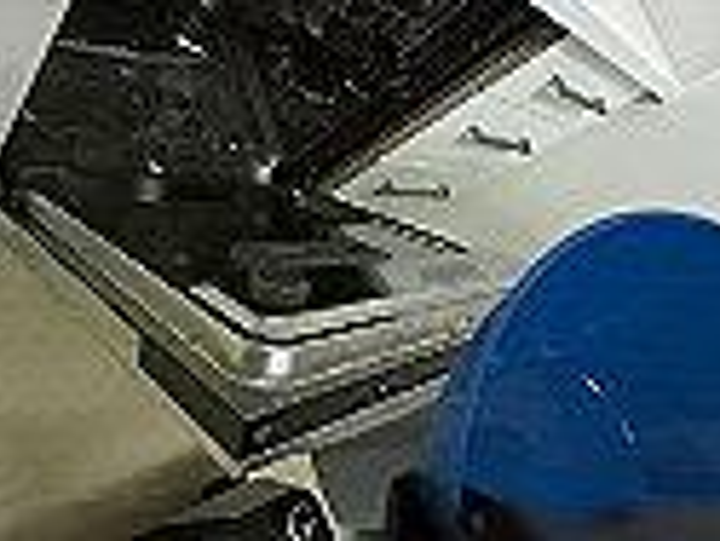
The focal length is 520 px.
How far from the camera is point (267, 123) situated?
1187 millimetres

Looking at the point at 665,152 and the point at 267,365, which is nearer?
the point at 267,365

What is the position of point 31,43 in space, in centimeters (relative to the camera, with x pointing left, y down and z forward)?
(32.5, -22.5, 50.5)

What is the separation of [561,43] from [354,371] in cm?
66.2

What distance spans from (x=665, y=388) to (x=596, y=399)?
28mm

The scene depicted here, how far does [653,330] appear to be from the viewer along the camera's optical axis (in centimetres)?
22.0

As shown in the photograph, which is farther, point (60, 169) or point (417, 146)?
point (417, 146)

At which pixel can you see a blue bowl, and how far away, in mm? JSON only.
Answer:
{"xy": [653, 376], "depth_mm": 230}

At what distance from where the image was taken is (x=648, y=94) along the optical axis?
119.1cm

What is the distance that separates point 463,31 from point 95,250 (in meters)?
0.68

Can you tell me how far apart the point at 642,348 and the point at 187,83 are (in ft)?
3.71

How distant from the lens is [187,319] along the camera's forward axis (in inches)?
16.46

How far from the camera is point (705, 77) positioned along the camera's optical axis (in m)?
1.12

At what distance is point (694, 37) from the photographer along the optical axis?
44.64 inches

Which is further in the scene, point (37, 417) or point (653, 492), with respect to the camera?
point (37, 417)

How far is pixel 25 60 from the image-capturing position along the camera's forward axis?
0.52m

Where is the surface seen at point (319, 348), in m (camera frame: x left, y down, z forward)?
(0.031, 0.060, 0.404)

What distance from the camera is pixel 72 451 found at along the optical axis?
87.3 cm

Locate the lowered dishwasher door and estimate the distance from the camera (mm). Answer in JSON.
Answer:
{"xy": [290, 325], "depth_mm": 408}
